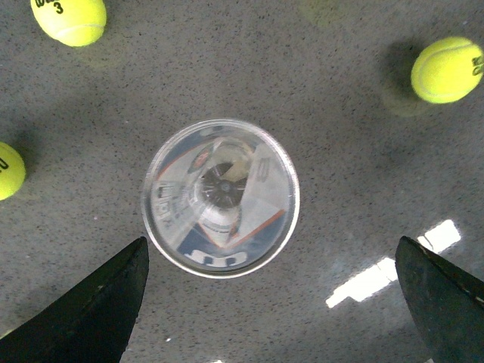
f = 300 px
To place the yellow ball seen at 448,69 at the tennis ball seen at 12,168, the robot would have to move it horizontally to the left in the image.
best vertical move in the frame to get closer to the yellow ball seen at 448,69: up
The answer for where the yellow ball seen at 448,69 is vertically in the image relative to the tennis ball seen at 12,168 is up.
